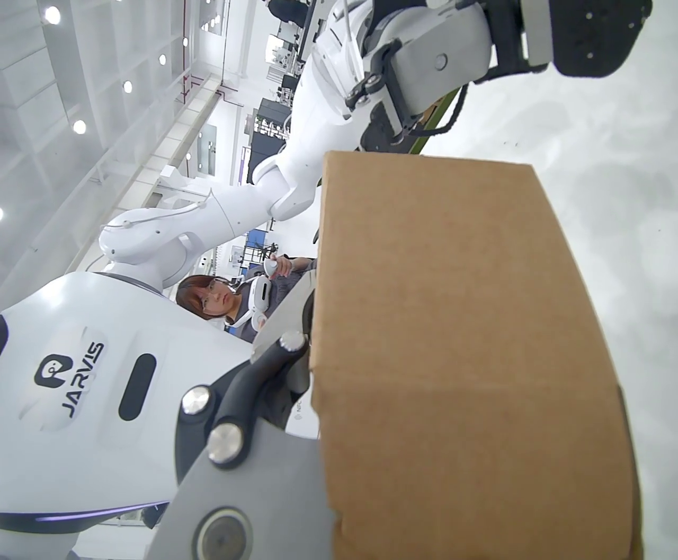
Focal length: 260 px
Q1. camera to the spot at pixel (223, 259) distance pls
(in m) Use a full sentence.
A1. The distance from the camera to the spot at pixel (223, 259) is 5.06 m.

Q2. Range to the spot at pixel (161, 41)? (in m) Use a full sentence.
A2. The camera depth at the spot at pixel (161, 41) is 4.74 m.

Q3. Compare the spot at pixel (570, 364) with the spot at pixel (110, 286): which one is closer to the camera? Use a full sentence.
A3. Of the spot at pixel (570, 364) and the spot at pixel (110, 286), nearest the camera position is the spot at pixel (570, 364).

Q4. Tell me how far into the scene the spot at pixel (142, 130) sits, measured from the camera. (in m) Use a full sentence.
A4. In camera coordinates, the spot at pixel (142, 130) has a depth of 5.05 m.

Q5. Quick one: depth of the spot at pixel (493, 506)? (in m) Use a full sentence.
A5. From the look of it, the spot at pixel (493, 506) is 0.04 m from the camera.

